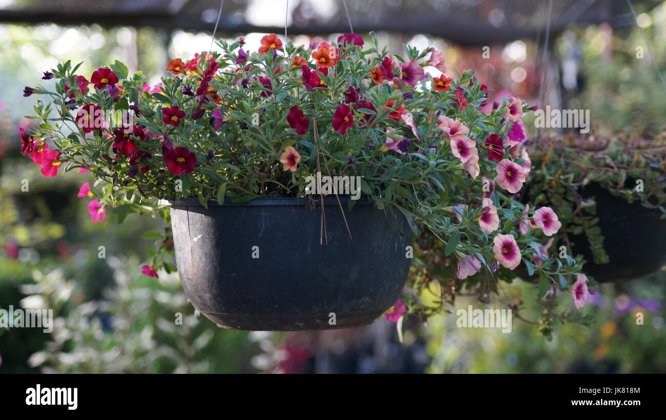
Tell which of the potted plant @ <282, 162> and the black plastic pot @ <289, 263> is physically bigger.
The potted plant
